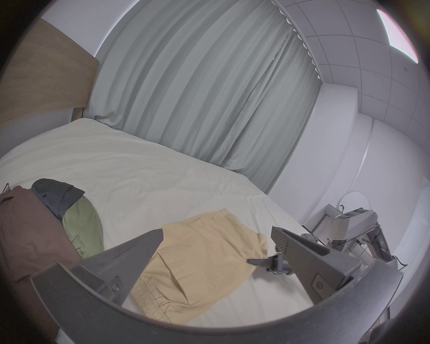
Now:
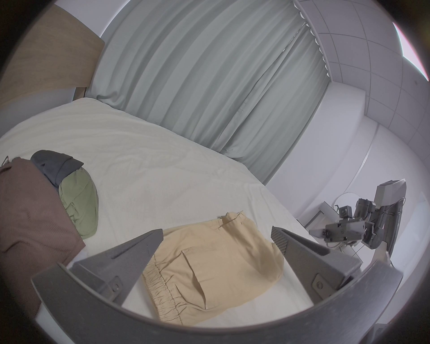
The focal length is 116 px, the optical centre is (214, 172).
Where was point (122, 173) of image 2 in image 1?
[124, 198]
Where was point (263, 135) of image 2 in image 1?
[261, 145]
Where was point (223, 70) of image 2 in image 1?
[217, 84]
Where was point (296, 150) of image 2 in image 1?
[295, 156]
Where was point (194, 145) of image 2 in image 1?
[194, 160]
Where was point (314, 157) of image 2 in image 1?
[314, 161]
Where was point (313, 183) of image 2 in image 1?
[315, 187]
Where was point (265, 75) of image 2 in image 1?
[259, 85]
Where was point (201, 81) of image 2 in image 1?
[196, 97]
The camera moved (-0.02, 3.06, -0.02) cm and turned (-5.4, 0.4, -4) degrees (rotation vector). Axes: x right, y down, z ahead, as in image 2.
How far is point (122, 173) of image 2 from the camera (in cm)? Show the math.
In image 1: (124, 198)
Lens distortion: too large to triangulate
Depth by eye ≈ 29.8 cm
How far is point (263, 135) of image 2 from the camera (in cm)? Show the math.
In image 1: (261, 145)
Lens distortion: small
With the camera's turn undone = (261, 145) rotated by (5.4, -0.4, 4) degrees = (263, 137)
Shift in y = 137 − 135 = 2 px, too small to triangulate
Depth by eye ≈ 150.6 cm
